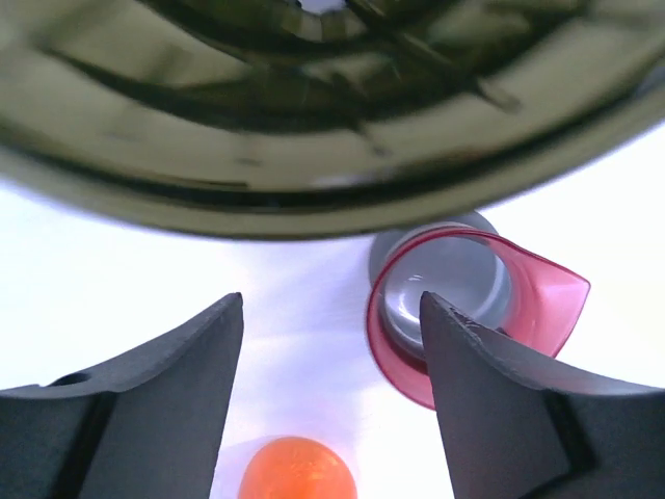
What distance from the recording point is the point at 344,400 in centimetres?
30.2

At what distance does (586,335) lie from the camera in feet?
0.882

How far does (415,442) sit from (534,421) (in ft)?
0.847

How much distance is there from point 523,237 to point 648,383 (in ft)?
0.418

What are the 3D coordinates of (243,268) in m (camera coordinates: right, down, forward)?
(-0.069, 0.012, 0.302)

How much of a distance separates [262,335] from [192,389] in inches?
8.32

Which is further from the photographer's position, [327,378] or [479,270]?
[327,378]

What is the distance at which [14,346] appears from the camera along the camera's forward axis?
1.134 feet

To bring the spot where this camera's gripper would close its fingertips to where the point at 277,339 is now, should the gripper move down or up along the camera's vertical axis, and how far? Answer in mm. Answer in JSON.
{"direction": "down", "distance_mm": 47}

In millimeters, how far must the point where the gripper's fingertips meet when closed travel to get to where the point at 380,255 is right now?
138

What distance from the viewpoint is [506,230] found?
0.881 ft

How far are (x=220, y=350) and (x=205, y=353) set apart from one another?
15 millimetres

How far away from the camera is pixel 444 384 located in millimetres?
121

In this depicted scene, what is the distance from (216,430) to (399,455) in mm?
224

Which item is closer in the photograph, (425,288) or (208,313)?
(208,313)

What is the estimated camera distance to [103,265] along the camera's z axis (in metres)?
0.321

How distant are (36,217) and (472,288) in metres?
0.343

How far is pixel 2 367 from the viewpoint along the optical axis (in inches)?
13.80

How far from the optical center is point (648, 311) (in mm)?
261

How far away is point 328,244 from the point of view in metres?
0.290

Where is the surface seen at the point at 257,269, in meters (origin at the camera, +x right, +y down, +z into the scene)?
(-0.058, 0.013, 0.300)

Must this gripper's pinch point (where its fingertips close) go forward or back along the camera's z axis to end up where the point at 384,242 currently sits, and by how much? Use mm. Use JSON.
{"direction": "forward", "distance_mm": 132}

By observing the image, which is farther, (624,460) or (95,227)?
(95,227)

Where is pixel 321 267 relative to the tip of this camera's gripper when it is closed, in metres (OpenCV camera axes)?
(-0.009, -0.007, 0.142)

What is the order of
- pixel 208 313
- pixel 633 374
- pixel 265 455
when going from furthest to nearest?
1. pixel 265 455
2. pixel 633 374
3. pixel 208 313

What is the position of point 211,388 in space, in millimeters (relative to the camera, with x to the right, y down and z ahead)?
(-35, 38, 113)

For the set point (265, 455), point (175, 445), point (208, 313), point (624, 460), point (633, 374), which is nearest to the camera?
point (624, 460)
